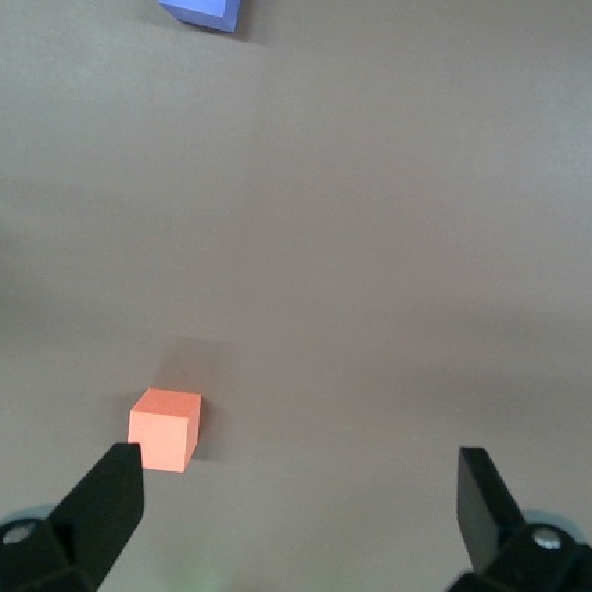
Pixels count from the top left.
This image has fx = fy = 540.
Q1. how much to nudge the hand left or right for the orange block
A. 6.6 inches to the right
B. 6.6 inches to the left
A1. B

Q2. Looking down the gripper's axis, how far ahead of the tips is the orange block?
A. 49.9 inches
B. 27.0 inches
C. 14.7 inches
D. 7.9 inches
A2. C

